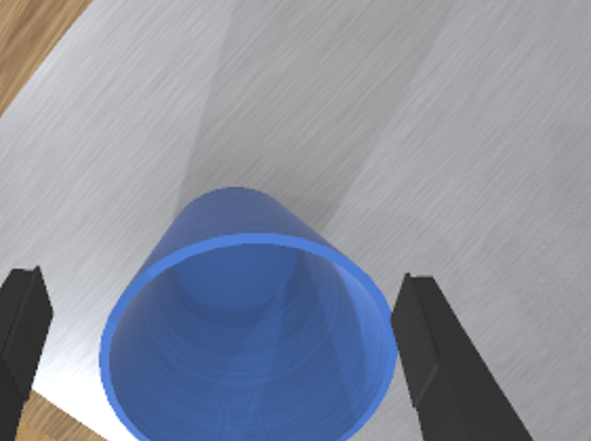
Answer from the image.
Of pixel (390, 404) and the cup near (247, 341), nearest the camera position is the cup near (247, 341).
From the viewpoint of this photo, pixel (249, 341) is 222 millimeters away.
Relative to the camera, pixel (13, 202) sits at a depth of 212 millimeters.
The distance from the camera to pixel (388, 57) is 219 millimeters.
